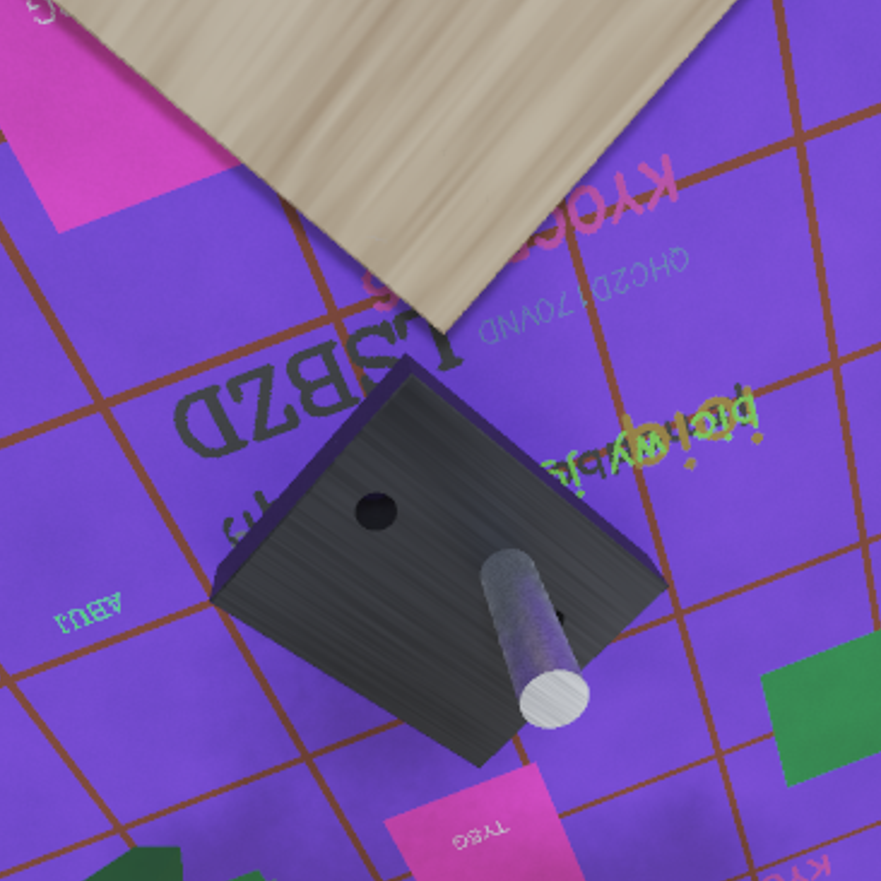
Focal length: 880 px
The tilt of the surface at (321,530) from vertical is 90°.
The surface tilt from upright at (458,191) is 90°.
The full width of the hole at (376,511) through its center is 1 cm.
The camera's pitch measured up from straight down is 22°.
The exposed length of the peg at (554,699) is 5 cm.
